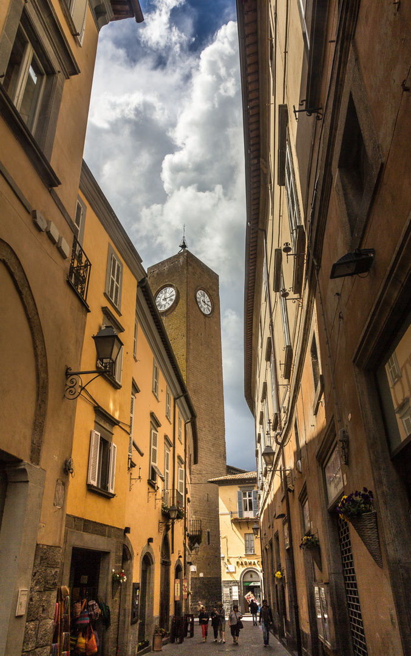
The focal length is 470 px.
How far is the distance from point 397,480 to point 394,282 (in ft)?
5.49

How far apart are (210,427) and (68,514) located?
26055 millimetres

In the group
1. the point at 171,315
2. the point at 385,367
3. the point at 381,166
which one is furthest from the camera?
the point at 171,315

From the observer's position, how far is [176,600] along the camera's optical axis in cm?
1811

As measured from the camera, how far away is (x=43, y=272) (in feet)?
17.6

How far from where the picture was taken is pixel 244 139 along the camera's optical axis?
13125 millimetres

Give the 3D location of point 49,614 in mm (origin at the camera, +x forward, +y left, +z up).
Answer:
(4711, 1573, -2887)

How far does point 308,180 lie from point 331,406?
10.1 feet

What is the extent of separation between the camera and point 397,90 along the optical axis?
2871 millimetres

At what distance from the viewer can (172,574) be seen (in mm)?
17359

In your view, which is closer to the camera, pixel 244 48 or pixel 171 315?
pixel 244 48

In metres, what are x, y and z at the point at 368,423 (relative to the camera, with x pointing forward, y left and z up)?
(4.02, -1.41, -0.82)

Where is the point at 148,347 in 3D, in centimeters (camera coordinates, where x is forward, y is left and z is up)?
(1566, 191, -64)

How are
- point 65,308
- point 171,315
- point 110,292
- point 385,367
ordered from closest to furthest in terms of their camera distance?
point 385,367, point 65,308, point 110,292, point 171,315

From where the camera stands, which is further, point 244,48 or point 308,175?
point 244,48

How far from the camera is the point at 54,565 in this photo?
4.95m

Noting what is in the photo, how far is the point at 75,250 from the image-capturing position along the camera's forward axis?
728cm

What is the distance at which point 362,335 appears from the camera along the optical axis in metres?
3.96

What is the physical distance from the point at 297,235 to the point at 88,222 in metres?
4.76

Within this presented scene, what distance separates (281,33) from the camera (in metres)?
8.48

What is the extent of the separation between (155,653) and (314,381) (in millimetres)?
9844

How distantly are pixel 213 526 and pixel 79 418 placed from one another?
24.7 meters

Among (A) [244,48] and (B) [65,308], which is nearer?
(B) [65,308]
